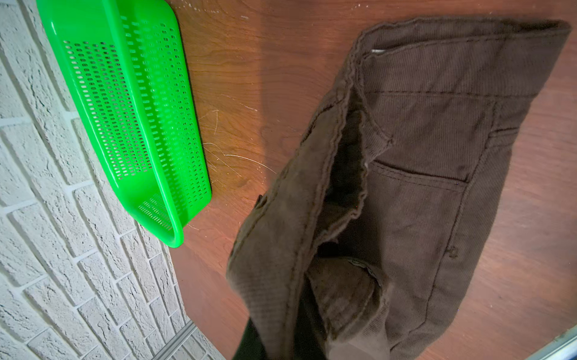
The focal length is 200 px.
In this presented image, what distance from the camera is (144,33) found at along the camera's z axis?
22.3cm

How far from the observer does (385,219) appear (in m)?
0.20

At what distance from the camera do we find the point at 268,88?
0.23m

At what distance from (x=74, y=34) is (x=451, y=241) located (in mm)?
585

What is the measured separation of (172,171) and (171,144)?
0.04 m

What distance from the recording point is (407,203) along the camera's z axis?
0.624 feet

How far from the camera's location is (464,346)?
0.735 feet

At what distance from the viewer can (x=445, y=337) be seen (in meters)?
0.23

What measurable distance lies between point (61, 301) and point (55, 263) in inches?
4.39

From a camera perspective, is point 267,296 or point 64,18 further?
point 64,18

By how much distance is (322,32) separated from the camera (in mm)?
183

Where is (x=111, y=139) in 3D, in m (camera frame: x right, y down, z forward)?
(-0.363, -0.077, 0.398)

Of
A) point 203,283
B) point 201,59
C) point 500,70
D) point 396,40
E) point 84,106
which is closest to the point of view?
point 500,70

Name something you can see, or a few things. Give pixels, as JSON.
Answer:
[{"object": "bunched waistband", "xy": [341, 297]}]

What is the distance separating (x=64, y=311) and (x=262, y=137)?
68.6 cm

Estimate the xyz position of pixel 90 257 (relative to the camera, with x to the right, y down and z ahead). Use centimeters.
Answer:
(-51.0, 18.8, 50.2)

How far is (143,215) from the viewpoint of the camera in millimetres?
402

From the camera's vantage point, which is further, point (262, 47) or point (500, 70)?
point (262, 47)
